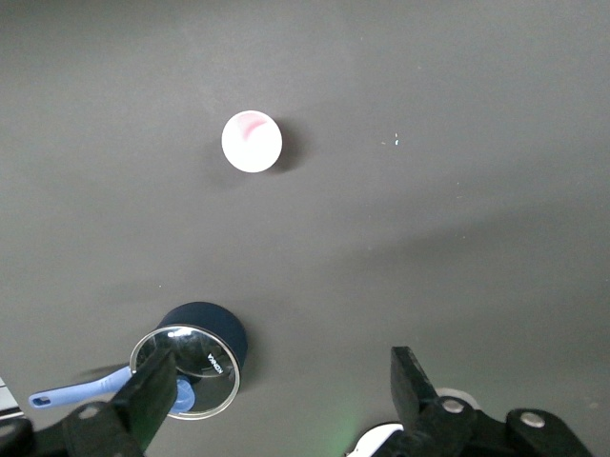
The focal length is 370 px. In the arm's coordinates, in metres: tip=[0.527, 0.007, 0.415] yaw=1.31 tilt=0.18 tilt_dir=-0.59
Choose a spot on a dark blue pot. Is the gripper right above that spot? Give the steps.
Dark blue pot: pixel (202, 344)
Spot straight below the gripper: (316, 203)
Error right in the image ≈ -0.172 m
Error up in the image ≈ -0.197 m
Image right, in the arm's axes = (cos(yaw), sin(yaw)) = (cos(1.31), sin(1.31)) = (0.258, 0.966)
Image up, in the arm's axes = (-sin(yaw), cos(yaw)) = (-0.966, 0.258)
Move = error right * image right + error up * image up = -0.172 * (0.258, 0.966) + (-0.197) * (-0.966, 0.258) = (0.146, -0.217) m
Goal = tip + move = (0.527, 0.007) + (0.146, -0.217) = (0.673, -0.210) m
Length of the move = sqrt(0.146^2 + (-0.217)^2) = 0.262 m
Lined up (within 0.02 m)? 0.262 >= 0.02, so no
